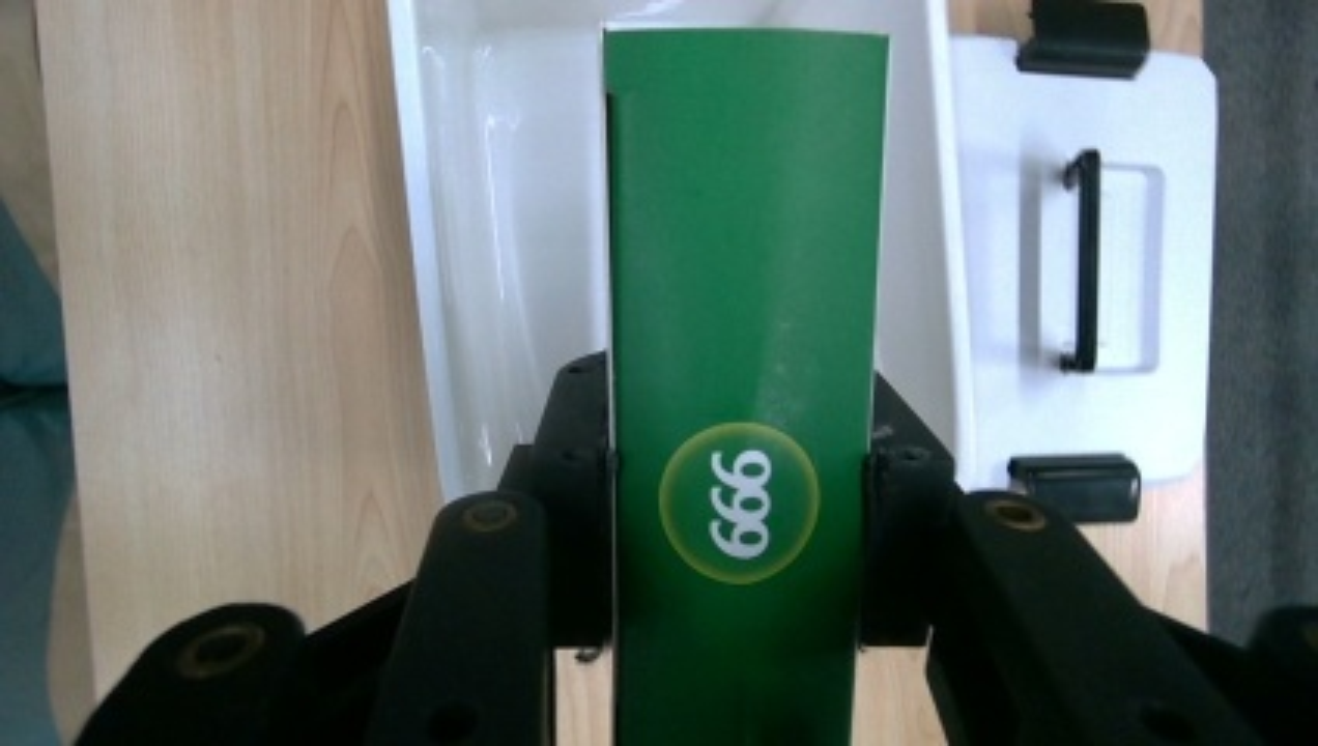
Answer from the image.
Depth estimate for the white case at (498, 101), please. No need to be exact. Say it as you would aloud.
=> Thirty-two centimetres
